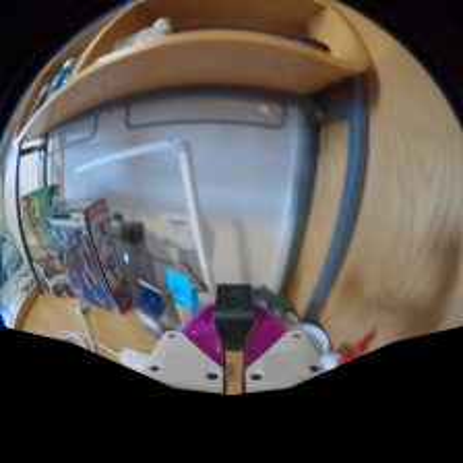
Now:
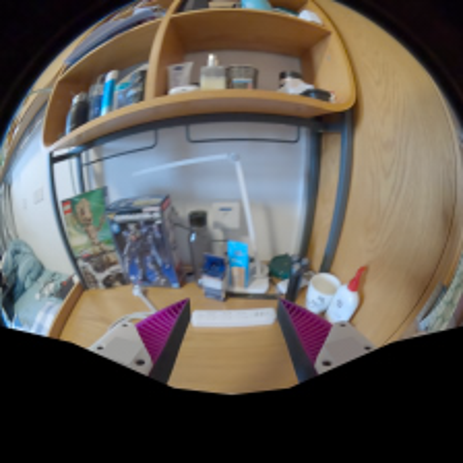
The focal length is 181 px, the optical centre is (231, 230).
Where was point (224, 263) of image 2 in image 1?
[160, 297]
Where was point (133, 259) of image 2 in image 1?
[71, 272]
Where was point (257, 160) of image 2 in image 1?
[228, 157]
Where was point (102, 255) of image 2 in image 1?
[49, 261]
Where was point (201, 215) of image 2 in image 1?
[138, 229]
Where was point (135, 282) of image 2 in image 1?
[78, 297]
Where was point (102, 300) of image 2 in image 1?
[50, 308]
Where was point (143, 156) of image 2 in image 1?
[96, 150]
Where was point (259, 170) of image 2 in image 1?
[230, 172]
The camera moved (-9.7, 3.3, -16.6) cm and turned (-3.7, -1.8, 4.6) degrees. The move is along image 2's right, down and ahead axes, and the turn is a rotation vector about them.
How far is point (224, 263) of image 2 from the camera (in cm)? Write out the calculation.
Match in image 1: (160, 297)
Lens distortion: too large to triangulate
Depth by eye ≈ 49.7 cm
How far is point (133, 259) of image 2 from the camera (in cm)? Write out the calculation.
Match in image 1: (71, 272)
Lens distortion: too large to triangulate
Depth by eye ≈ 51.0 cm
